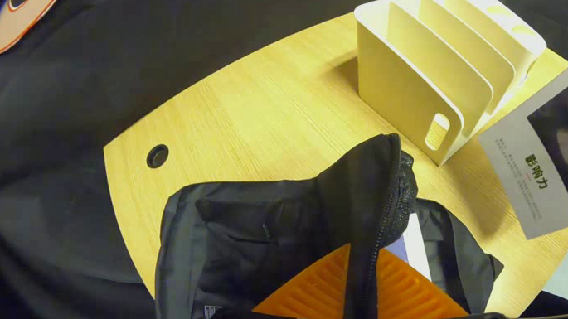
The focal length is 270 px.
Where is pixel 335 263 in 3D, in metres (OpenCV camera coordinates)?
(0.022, 0.058, 0.119)

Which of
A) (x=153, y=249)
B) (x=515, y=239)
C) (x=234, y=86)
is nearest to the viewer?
(x=515, y=239)

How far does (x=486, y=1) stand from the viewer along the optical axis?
33.3 centimetres

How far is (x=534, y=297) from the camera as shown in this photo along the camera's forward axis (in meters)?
0.217

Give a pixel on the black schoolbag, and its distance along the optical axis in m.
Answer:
[270, 232], 0.325 m

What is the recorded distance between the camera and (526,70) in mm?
314

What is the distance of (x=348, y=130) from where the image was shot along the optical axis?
446 mm

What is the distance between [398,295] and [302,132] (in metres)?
0.397

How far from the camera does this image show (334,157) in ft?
1.403

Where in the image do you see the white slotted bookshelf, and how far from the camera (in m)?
(444, 62), 0.317 m

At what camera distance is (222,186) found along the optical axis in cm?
37.4

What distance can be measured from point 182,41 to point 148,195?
1.112ft

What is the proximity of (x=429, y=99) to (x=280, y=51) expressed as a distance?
0.410 metres

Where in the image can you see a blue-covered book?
(410, 245)

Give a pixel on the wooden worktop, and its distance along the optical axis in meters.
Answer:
[262,107], 0.513 meters

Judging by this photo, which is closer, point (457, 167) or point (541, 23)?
point (457, 167)

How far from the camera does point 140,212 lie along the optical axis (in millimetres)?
459

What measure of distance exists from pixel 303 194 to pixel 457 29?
0.386m

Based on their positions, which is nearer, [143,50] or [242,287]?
[242,287]

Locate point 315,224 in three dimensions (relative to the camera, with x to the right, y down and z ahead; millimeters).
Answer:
(35, 89, 314)

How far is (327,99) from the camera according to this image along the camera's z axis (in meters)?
0.489
